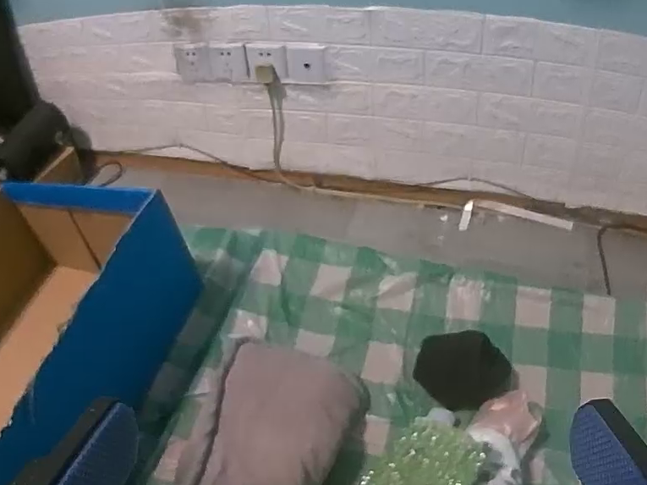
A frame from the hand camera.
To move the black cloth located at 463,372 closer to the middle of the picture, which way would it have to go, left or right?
left
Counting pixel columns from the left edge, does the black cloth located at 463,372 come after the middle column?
yes
